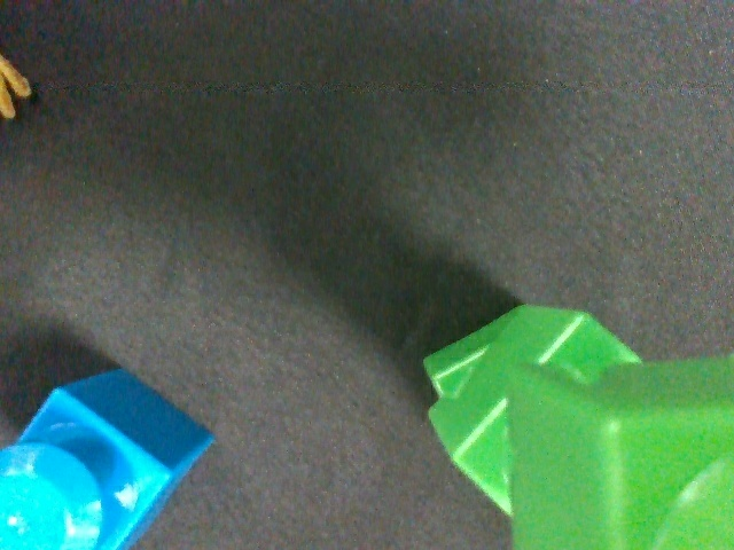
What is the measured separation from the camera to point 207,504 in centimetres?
18.4

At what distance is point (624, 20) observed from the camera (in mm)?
181

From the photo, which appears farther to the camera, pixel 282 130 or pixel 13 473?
pixel 282 130

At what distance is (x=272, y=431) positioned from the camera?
0.601ft

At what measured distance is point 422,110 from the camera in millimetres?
183

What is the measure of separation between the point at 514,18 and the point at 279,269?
0.089m

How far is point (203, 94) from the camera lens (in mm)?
184

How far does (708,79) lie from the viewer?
7.11 inches

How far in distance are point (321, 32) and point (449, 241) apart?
0.064 metres

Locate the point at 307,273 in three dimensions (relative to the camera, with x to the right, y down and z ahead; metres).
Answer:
(-0.016, -0.001, 0.183)

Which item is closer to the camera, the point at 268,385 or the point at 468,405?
the point at 468,405

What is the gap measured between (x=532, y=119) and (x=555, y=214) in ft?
0.083

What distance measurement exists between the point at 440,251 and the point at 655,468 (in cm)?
11.7

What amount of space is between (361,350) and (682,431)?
11.9cm

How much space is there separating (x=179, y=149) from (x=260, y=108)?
24 mm

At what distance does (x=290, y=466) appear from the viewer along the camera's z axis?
0.183 m

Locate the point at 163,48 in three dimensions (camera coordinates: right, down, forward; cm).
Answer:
(-5.4, -6.0, 18.4)

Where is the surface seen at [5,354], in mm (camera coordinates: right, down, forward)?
(-96, 21, 186)

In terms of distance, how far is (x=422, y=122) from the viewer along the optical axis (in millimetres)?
183

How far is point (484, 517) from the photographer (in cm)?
18.2

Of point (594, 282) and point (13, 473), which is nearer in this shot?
point (13, 473)
